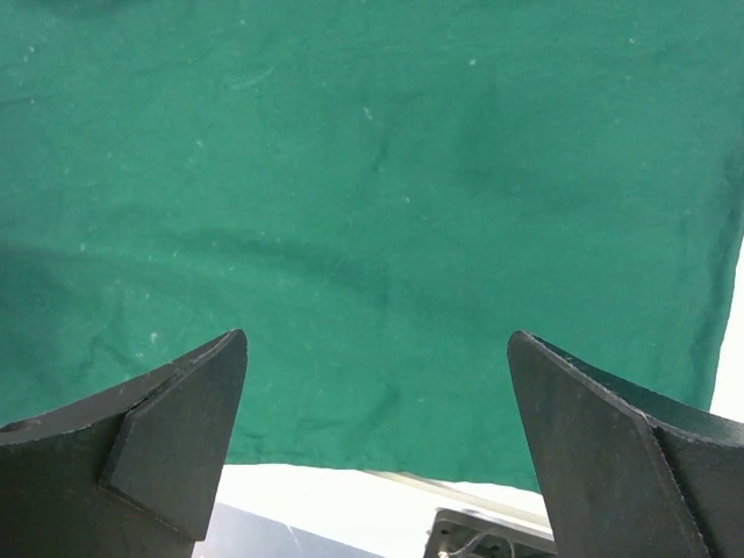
Right now, the cloth near (380, 186) is 5.3 inches from the gripper tips.
